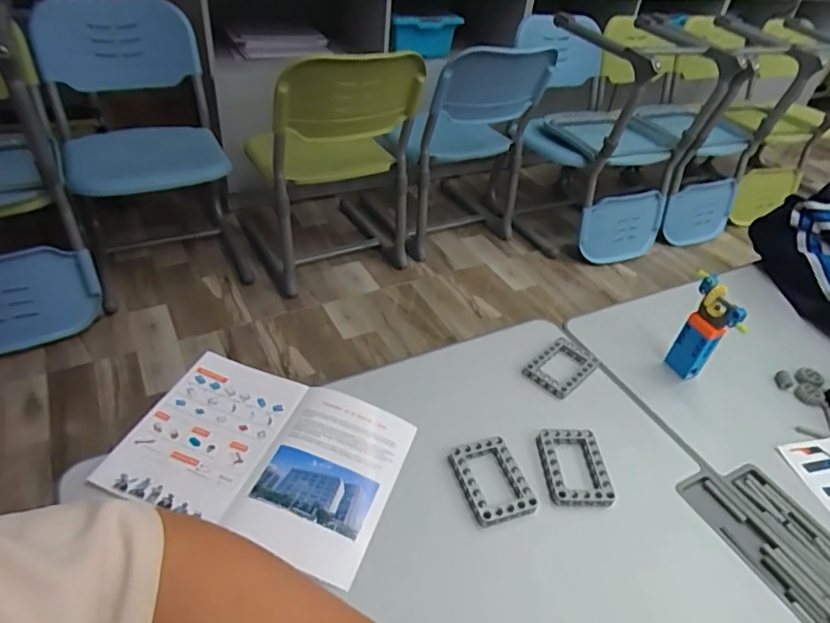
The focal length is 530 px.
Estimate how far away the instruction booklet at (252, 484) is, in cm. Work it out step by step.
Edges: (124, 437), (370, 540)
Actual size ≈ 22.4 cm
Size in pixels = √((370 − 124)² + (540 − 437)²) = 267 px
Depth = focal length × actual size / size in pixels = 530 × 22.4 / 267 = 44.5 cm
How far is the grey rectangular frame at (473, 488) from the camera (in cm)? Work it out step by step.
Edges: (472, 441), (511, 519)
Actual size ≈ 7.2 cm
Size in pixels = √((511 − 472)² + (519 − 441)²) = 87 px
Depth = focal length × actual size / size in pixels = 530 × 7.2 / 87 = 43.9 cm
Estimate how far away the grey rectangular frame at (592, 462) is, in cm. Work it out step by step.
Edges: (539, 431), (611, 506)
Actual size ≈ 8.9 cm
Size in pixels = √((611 − 539)² + (506 − 431)²) = 104 px
Depth = focal length × actual size / size in pixels = 530 × 8.9 / 104 = 45.4 cm
